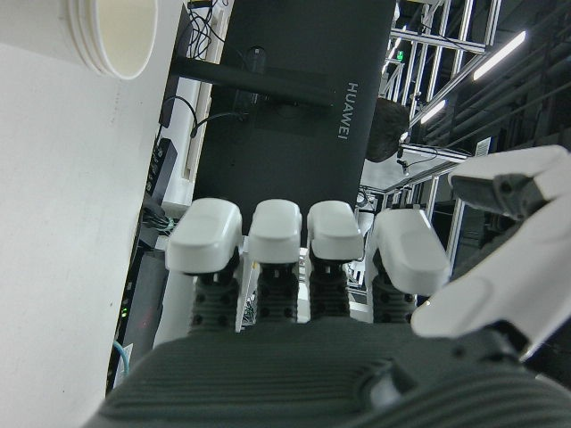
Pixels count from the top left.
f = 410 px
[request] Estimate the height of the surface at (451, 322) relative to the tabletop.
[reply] 29.4 cm
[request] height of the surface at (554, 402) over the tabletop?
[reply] 30.8 cm
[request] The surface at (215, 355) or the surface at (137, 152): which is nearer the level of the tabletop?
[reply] The surface at (137, 152)
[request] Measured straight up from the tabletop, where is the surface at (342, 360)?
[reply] 27.1 cm
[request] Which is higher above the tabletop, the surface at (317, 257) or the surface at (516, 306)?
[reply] The surface at (516, 306)
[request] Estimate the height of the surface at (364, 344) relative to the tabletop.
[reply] 27.7 cm
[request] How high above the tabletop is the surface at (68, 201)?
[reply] 0.0 cm
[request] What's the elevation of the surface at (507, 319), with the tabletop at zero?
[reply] 30.5 cm
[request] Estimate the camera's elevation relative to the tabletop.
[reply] 25.8 cm
